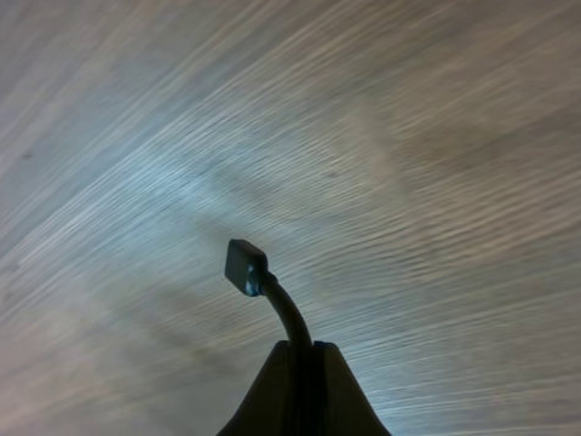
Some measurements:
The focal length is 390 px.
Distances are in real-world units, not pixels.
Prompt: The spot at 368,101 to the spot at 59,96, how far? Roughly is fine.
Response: 22 centimeters

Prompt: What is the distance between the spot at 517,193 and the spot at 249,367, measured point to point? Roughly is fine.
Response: 20 centimeters

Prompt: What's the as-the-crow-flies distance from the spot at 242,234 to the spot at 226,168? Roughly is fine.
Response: 4 centimeters

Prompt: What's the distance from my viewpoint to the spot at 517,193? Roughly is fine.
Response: 18 centimeters

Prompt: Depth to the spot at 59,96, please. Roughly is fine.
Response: 28 centimeters

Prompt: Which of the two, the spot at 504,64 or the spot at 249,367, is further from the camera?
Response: the spot at 249,367

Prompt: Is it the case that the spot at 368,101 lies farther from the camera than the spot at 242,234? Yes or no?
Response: no

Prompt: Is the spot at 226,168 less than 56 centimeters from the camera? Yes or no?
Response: yes

